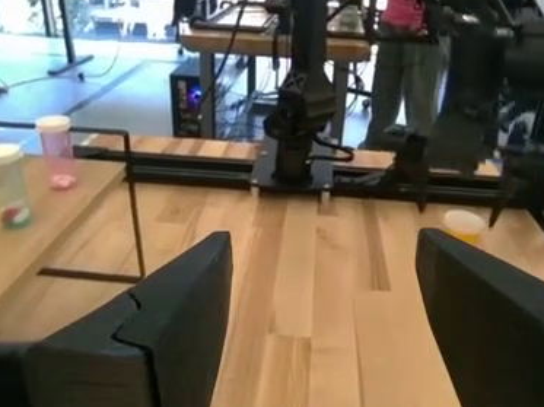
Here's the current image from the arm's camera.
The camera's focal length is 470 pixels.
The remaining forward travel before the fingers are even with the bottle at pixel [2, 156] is 8.7 in.
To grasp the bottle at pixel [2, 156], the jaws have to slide left.
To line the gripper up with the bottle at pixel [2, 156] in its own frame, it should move 8.2 in to the left and 2.0 in down.
